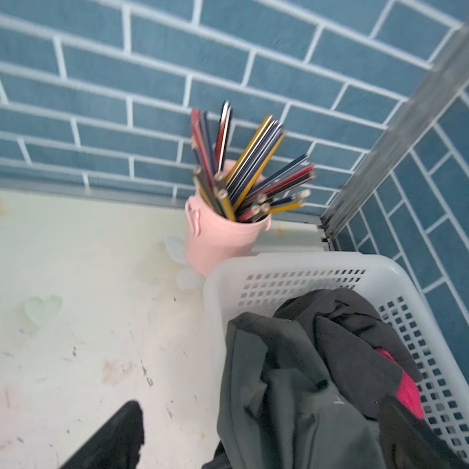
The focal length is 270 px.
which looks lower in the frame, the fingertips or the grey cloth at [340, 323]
The fingertips
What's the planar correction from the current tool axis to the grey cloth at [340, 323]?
Right: 97 millimeters, down: 112 millimeters
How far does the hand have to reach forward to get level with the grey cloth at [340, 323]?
~174 millimeters
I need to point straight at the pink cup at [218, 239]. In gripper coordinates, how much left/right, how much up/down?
Left: 39 millimeters, down: 47 millimeters
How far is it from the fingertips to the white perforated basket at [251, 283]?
~217 millimeters
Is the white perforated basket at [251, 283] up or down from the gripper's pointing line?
Down
